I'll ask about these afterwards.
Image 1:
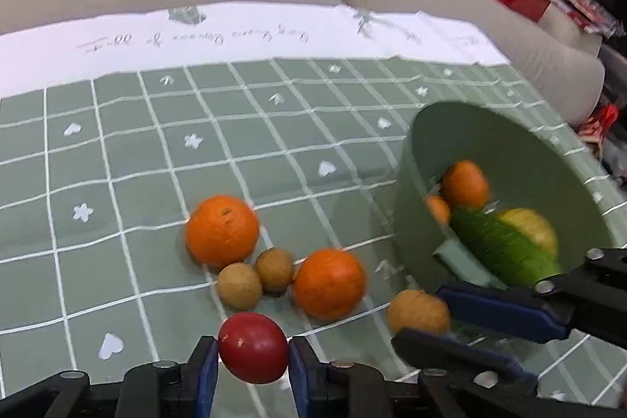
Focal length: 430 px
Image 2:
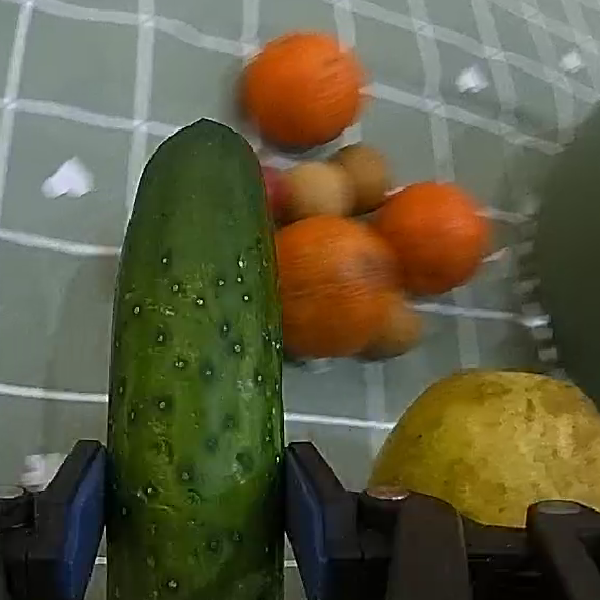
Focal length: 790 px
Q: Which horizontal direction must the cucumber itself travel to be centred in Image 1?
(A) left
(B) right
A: (A)
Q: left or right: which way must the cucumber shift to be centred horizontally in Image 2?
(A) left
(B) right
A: (B)
